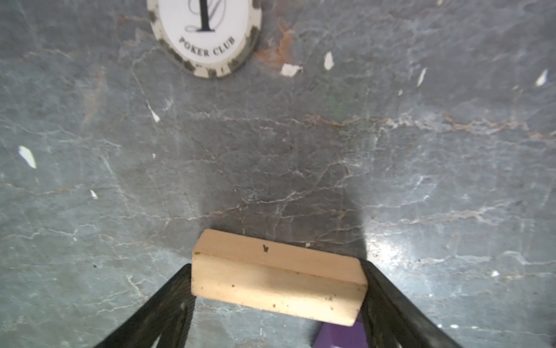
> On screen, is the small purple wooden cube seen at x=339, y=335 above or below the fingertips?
below
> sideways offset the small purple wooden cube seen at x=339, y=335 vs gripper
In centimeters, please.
3.2 centimetres to the right
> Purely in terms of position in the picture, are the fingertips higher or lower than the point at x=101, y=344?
higher
